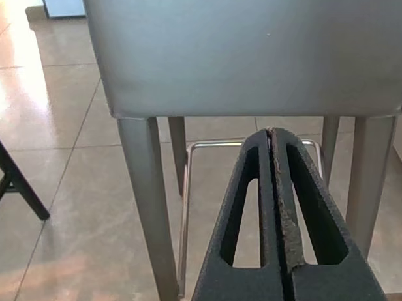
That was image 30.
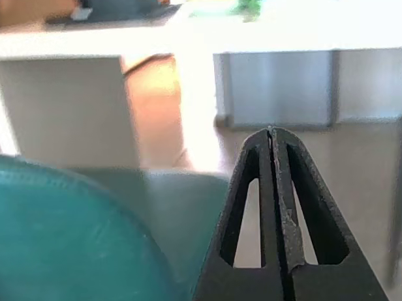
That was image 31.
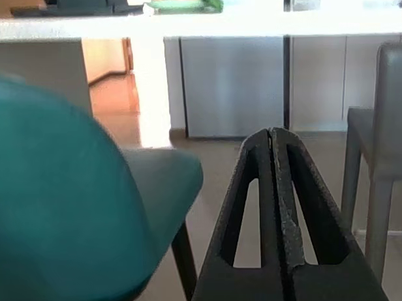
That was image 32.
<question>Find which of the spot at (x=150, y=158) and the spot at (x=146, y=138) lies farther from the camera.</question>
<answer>The spot at (x=146, y=138).</answer>
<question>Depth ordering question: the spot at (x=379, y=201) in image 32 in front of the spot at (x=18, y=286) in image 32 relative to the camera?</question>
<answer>No.</answer>
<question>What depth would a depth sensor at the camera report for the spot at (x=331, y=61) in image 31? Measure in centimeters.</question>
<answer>229.0cm.</answer>
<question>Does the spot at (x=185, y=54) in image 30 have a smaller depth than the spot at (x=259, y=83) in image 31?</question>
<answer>Yes.</answer>
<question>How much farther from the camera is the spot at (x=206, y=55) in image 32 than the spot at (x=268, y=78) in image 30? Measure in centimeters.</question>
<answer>199.3cm.</answer>
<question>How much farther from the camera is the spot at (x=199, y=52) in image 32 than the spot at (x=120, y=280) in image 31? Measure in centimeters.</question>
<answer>208.8cm.</answer>
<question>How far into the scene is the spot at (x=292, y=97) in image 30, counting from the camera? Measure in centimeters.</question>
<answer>50.5cm.</answer>
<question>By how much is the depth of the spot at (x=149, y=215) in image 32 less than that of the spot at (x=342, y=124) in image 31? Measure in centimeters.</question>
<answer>191.6cm.</answer>
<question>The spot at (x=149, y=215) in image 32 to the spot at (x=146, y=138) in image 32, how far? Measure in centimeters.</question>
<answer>222.5cm.</answer>
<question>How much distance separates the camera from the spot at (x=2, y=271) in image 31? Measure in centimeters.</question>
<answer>37.3cm.</answer>
